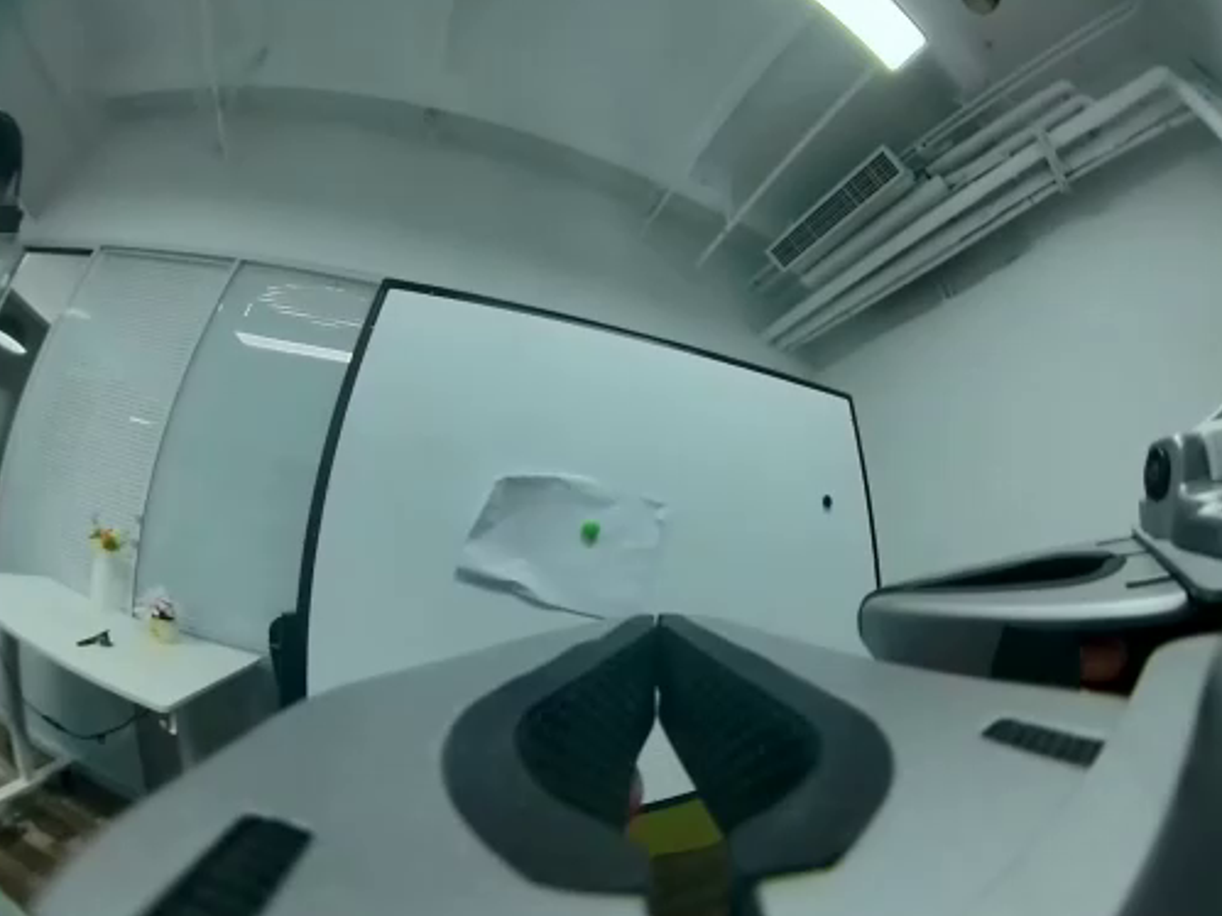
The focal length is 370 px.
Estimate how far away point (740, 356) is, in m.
2.21
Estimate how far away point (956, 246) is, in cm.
145.8
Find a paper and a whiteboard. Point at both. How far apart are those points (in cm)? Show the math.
Paper: pixel (527, 547), depth ≈ 52.1 cm
Whiteboard: pixel (466, 395), depth ≈ 55.1 cm
Gap across the image ≈ 25.6 cm
Depth gap = 55.1 - 52.1 = 3.0 cm
Straight-line distance = √(gap across the image² + depth gap²) = √(25.6² + 3.0²) = 25.8 cm
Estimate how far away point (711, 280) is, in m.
2.29
